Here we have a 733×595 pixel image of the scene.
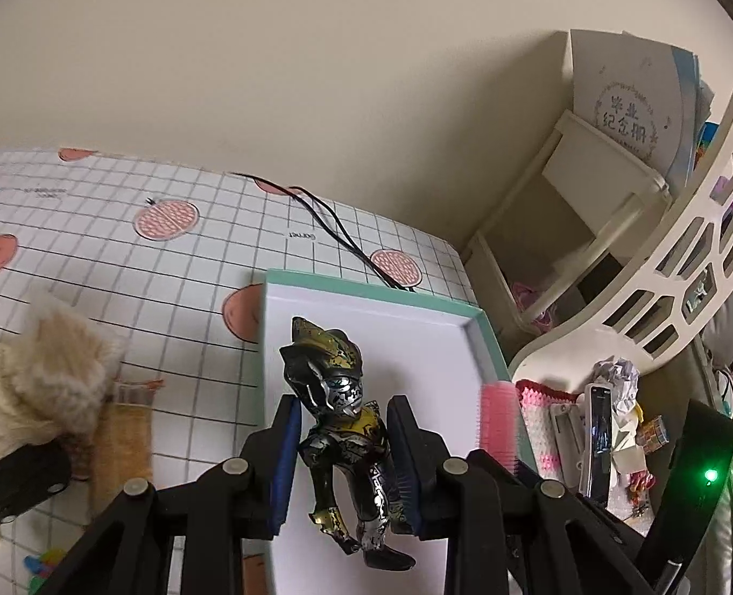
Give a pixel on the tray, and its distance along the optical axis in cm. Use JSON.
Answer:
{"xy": [369, 287], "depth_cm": 28.9}

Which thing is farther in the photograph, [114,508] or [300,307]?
[300,307]

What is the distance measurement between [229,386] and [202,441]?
1.75 inches

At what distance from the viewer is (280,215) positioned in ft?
1.16

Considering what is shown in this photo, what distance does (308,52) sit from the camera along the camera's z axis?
1.077 ft

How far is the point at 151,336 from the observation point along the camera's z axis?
7.87 inches

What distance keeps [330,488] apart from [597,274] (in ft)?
2.43

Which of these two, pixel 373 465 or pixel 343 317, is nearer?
pixel 373 465

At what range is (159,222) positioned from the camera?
0.27m

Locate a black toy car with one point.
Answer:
(25, 481)

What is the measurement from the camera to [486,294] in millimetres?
500

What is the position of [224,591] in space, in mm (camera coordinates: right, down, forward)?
(-23, 50, 35)

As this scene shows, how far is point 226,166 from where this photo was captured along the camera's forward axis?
16.80 inches

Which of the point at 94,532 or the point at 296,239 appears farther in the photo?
the point at 296,239

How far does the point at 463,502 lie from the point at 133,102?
53.4cm

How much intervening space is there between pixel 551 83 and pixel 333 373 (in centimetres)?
52.6

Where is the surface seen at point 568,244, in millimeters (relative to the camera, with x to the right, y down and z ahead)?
(415, -115, 583)

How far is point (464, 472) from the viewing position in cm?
7.2

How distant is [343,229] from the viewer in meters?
0.37
